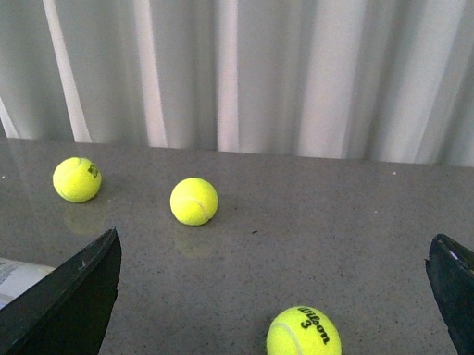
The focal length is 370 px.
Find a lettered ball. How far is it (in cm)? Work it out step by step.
Position in the image: (303, 340)
Edge pixels: (266, 341), (340, 341)
Size in pixels = 340 − 266 = 74 px
Physical size ≈ 6.5 cm
Distance = focal length × physical size / size in pixels = 370 × 6.5 / 74 = 32.5 cm
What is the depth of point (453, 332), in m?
0.089
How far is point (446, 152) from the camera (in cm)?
74.2
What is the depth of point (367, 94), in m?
0.684
